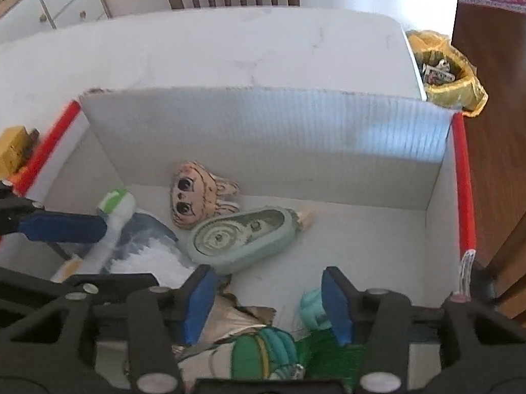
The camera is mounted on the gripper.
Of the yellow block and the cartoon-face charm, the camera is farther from the yellow block.
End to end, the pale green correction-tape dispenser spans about 84 mm.
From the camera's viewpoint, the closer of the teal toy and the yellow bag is the teal toy.
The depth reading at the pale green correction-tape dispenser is 274 mm.
